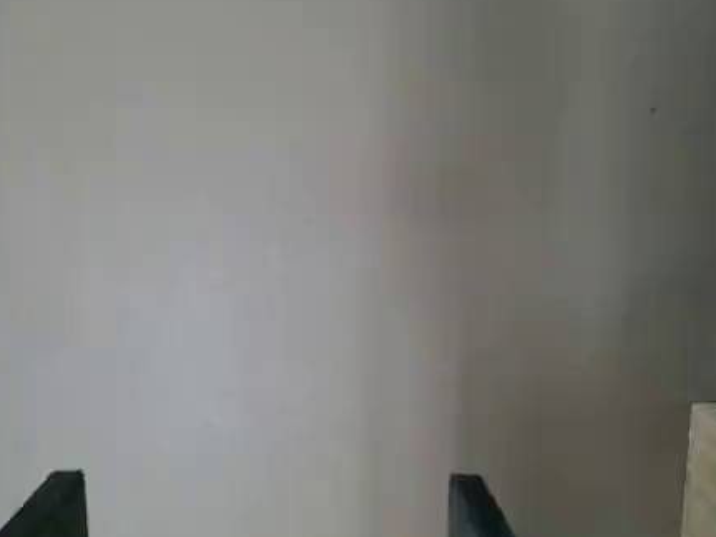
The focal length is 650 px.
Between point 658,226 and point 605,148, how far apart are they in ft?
0.277

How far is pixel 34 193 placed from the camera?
1.838 feet

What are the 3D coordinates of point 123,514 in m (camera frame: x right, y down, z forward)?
(-0.228, 0.240, 0.606)

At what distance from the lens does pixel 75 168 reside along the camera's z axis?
0.559m

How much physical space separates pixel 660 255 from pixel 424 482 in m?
0.297

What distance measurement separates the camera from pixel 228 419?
1.957 ft

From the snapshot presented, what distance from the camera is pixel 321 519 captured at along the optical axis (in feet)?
2.014

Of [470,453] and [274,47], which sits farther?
[470,453]

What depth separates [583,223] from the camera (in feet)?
1.919

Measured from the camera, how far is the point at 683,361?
23.87 inches

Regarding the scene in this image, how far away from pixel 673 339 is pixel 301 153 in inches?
14.74

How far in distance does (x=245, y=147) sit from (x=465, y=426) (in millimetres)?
325

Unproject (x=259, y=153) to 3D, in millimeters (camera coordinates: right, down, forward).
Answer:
(-87, -101, 564)

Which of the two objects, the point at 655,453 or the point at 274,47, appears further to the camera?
the point at 655,453

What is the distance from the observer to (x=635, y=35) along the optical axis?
56.4 cm

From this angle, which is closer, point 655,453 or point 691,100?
point 691,100

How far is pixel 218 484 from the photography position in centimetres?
60.5

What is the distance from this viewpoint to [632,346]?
602 mm

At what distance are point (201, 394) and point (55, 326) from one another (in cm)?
15.0

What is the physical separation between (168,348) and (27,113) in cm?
24.5

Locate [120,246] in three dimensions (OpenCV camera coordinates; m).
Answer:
(-0.216, -0.020, 0.570)
